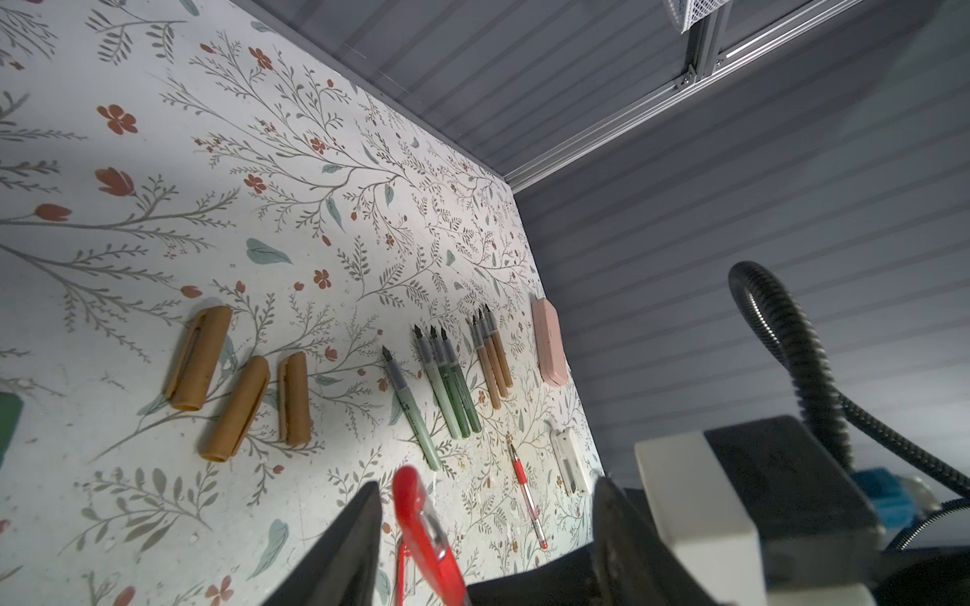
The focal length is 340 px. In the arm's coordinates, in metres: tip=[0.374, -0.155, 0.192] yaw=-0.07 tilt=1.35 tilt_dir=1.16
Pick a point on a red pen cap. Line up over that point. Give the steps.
Red pen cap: pixel (426, 539)
Where the gripper would land: (196, 545)
Error right in the picture: about 0.001 m
Error up in the picture: about -0.009 m
Picture right, in the arm's axes = (cos(yaw), sin(yaw)) = (cos(-0.07), sin(-0.07)) = (0.998, -0.070)
Picture up, in the arm's axes = (-sin(yaw), cos(yaw)) = (0.070, 0.998)
Move = error right * picture right + error up * picture up = 0.001 * (0.998, -0.070) + (-0.009) * (0.070, 0.998) = (0.000, -0.009) m
New position = tip + move = (0.374, -0.155) + (0.000, -0.009) = (0.374, -0.164) m
Distance to move = sqrt(0.000^2 + (-0.009)^2) = 0.009 m
Lined up before the move (within 0.02 m)? 0.009 < 0.02, so yes
